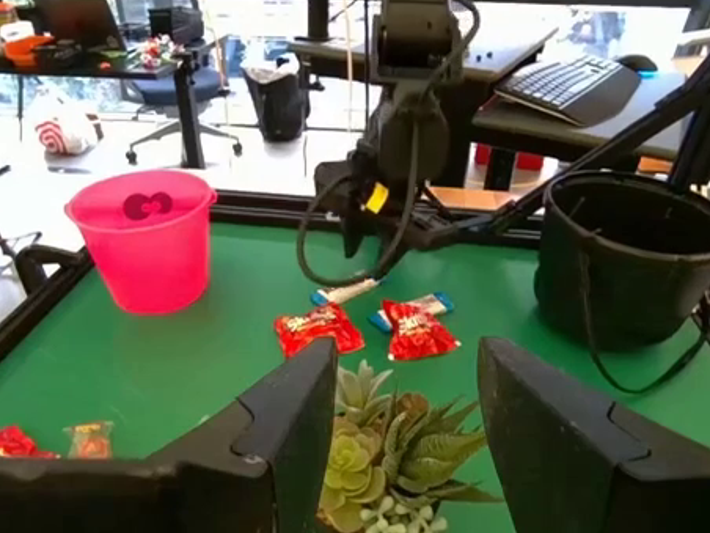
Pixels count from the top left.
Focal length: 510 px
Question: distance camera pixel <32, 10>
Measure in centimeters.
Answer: The z-distance from the camera to pixel <32, 10> is 197.1 centimeters.

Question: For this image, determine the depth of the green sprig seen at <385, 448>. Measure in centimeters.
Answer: The range from the camera to the green sprig seen at <385, 448> is 32.3 centimeters.

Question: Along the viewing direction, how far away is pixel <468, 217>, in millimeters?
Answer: Pixel <468, 217> has a depth from the camera of 726 millimeters.

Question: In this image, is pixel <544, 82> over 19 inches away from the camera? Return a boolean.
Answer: true

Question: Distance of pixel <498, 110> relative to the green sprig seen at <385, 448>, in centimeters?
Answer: Between the green sprig seen at <385, 448> and pixel <498, 110>, the distance is 81.4 centimeters.

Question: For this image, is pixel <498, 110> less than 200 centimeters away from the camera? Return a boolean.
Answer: true

